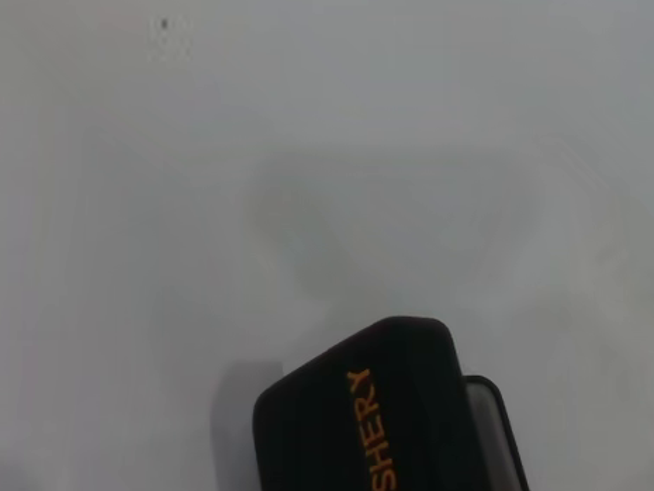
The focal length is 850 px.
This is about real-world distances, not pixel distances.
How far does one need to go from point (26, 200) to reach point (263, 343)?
10.4 cm

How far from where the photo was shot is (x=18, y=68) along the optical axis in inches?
13.35

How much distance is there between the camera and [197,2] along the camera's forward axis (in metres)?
0.368

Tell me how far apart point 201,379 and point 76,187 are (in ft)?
0.289

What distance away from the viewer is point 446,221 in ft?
1.133

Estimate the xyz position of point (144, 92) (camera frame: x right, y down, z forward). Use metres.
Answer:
(-0.074, -0.062, 0.343)

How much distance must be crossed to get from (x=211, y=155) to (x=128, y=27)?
6.9 centimetres

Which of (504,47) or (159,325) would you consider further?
(504,47)

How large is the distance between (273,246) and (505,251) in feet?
0.305

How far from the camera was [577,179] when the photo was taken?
36.6 centimetres

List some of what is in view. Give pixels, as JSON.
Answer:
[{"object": "black glasses case", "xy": [395, 490]}]

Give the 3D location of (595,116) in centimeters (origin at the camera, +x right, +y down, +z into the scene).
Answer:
(11.5, -5.5, 38.0)

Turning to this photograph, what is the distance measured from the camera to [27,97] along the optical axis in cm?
33.4

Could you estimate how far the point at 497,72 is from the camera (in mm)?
381

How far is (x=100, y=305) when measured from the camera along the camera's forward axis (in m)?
0.304

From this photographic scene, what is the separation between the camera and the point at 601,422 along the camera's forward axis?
32.0 cm
